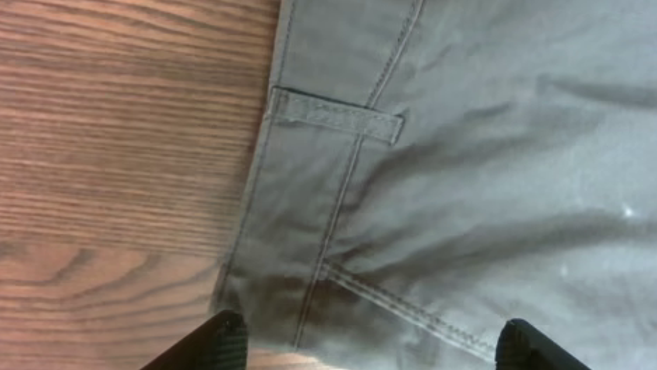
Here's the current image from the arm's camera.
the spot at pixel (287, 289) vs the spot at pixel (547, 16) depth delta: 5.8 cm
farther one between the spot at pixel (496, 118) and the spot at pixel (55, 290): the spot at pixel (55, 290)
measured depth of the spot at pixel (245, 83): 17.9 cm
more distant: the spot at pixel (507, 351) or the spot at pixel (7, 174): the spot at pixel (7, 174)
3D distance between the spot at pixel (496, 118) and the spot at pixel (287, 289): 11.9 cm
